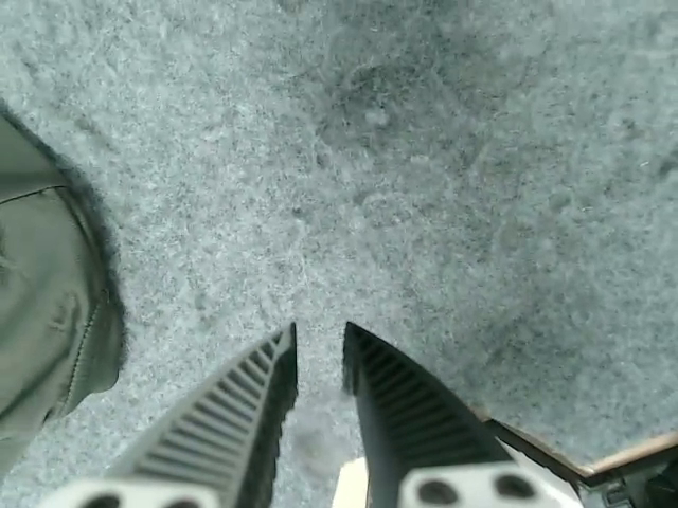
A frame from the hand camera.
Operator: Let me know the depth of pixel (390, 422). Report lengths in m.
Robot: Looking through the camera, pixel (390, 422) is about 0.093 m away.
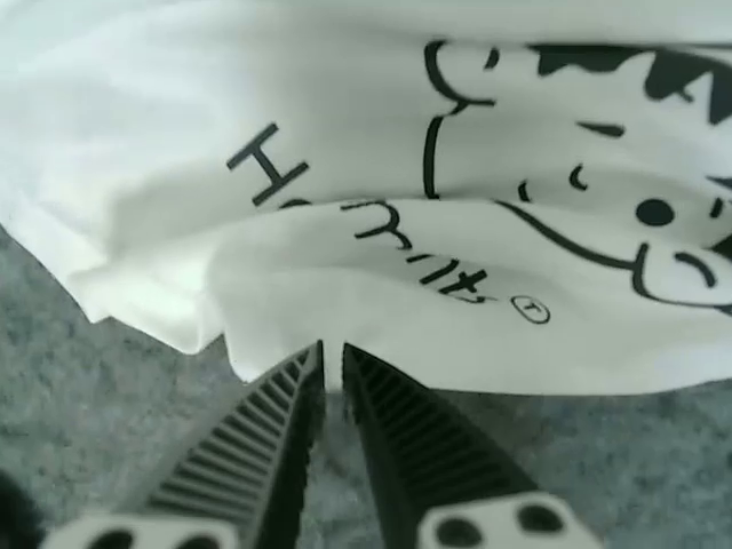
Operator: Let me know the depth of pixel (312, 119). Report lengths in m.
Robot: Looking through the camera, pixel (312, 119) is about 0.143 m away.
